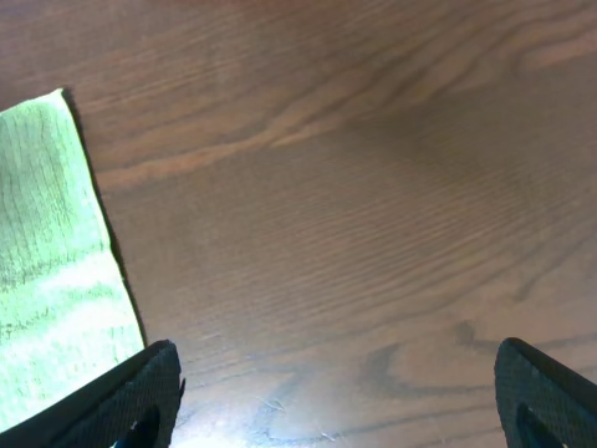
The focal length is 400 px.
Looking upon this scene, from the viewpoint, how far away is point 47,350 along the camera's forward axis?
329 mm

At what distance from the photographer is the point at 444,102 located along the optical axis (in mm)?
334

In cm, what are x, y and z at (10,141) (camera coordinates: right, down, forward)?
(-24.4, -7.1, 36.3)

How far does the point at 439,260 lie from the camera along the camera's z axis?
313 millimetres

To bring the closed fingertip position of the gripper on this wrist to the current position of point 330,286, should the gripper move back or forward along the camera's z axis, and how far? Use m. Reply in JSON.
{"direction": "forward", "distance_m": 0.224}

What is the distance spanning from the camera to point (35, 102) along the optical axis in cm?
36.5

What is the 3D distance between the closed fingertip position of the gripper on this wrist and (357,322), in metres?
0.23

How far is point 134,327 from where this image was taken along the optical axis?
32.6 cm

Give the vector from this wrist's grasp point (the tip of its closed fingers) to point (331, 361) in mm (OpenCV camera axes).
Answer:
(18, 71, 215)

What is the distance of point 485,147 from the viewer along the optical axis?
0.32 metres

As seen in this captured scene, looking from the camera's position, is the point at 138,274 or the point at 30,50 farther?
the point at 30,50

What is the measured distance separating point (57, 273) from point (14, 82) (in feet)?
0.58

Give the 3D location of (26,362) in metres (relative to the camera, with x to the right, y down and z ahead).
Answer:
(-0.209, 0.107, 0.329)

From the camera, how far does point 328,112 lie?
0.34m

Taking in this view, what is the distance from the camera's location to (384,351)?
30.6 cm

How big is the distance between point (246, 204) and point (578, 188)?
0.27 metres

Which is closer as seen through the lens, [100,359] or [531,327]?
[531,327]

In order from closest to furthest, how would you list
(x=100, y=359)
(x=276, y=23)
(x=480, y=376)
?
(x=480, y=376)
(x=100, y=359)
(x=276, y=23)

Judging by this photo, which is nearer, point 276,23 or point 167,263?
point 167,263

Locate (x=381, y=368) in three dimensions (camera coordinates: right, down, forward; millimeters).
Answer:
(64, 111, 305)

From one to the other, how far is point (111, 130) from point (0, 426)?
0.801ft

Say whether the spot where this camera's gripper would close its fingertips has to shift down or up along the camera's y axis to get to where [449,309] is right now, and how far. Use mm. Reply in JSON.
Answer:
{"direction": "down", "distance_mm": 32}

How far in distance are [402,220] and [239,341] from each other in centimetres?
16.0

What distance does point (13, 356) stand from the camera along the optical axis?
0.33m

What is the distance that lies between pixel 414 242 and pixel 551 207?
117 millimetres

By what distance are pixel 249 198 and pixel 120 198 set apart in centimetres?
10.8

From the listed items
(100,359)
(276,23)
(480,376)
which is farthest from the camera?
(276,23)
